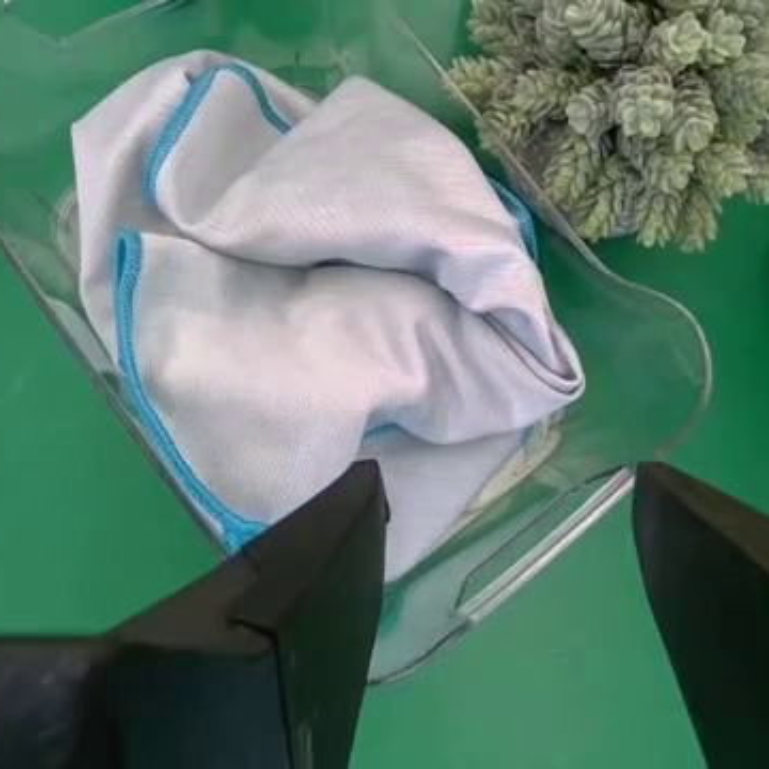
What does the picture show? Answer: A pale cloth with blue edging lies crumpled in a clear plastic tray on a green surface, with a succulent-like plant nearby and dark gripper jaws in front.
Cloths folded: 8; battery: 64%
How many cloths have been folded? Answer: 8 cloths have been folded.
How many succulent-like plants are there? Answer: Just one
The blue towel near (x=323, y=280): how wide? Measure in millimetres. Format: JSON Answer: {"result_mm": 147}
